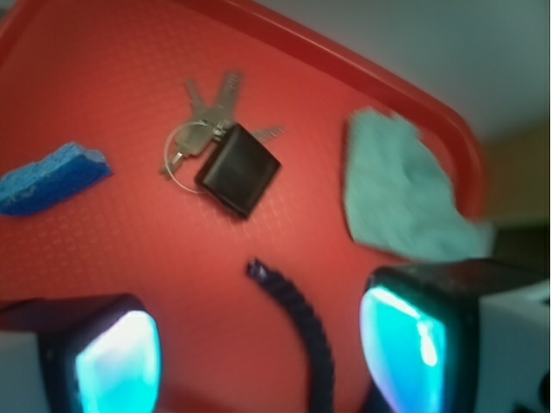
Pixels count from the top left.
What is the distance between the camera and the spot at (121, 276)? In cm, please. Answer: Close to 18.9 centimetres.
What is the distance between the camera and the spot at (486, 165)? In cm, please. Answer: Close to 21.3 centimetres.
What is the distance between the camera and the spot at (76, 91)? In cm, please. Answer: Close to 19.7 centimetres.
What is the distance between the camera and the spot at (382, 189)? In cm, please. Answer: Close to 20.8 centimetres.
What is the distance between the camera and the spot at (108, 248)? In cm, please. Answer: Close to 18.9 centimetres.
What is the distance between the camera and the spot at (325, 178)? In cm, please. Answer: Close to 21.5 centimetres.
